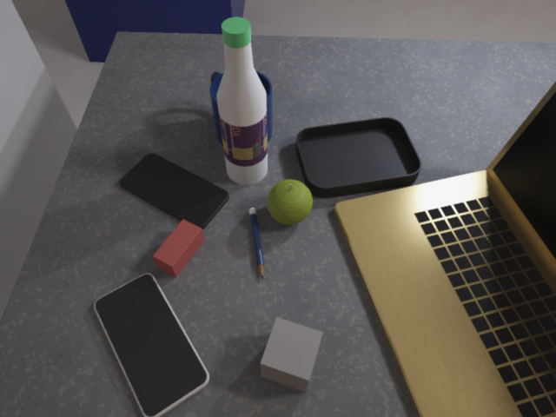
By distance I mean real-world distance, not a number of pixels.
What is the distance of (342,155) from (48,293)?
435 mm

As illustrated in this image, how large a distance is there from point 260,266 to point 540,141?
0.38m

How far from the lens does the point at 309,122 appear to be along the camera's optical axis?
705 millimetres

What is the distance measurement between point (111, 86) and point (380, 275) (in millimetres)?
542

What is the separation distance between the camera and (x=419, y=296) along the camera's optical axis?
0.52 m

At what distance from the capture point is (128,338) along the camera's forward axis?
19.58 inches

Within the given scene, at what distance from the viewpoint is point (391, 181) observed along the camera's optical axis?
24.25 inches

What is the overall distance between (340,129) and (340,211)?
0.499 feet

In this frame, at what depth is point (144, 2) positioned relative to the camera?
5.055 feet

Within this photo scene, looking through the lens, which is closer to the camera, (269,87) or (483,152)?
(269,87)

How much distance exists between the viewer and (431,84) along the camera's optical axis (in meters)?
0.76

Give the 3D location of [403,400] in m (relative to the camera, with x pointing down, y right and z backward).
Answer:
(0.204, 0.133, -0.470)

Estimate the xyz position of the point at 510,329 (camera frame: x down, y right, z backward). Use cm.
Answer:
(13.7, 26.3, -50.2)

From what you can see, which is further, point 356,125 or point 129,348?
point 356,125

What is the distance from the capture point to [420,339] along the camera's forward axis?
49.5cm

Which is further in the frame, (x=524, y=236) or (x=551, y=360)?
(x=524, y=236)

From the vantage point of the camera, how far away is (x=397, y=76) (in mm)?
771

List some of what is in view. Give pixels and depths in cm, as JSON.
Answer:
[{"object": "phone", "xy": [150, 346], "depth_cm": 49.3}, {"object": "bottle", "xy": [242, 107], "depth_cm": 51.6}]
